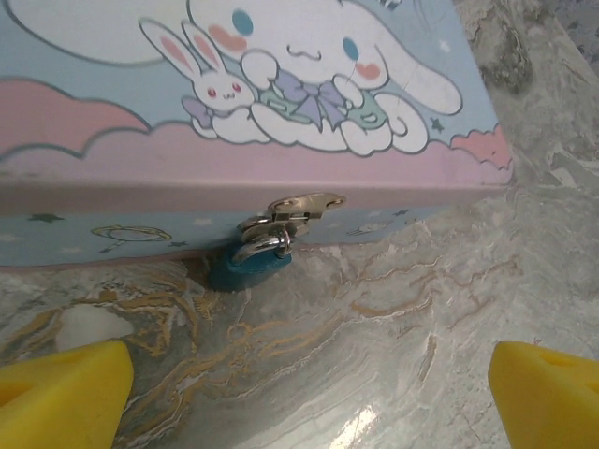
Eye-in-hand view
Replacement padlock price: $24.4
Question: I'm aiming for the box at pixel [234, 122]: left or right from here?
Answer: left

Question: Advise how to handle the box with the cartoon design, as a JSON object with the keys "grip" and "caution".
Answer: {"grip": "hold it by its sides and keep it level", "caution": "do not pull on the latch or force the lid open"}

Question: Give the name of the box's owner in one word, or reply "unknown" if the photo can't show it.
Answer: Unknown

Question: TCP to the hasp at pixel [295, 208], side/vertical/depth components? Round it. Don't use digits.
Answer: left zero centimetres, up three centimetres, forward two centimetres

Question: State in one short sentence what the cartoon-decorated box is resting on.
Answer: The box is resting on a marble-patterned surface.

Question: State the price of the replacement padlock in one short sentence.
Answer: The replacement padlock costs $24.4.

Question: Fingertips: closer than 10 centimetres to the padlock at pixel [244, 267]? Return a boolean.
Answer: true

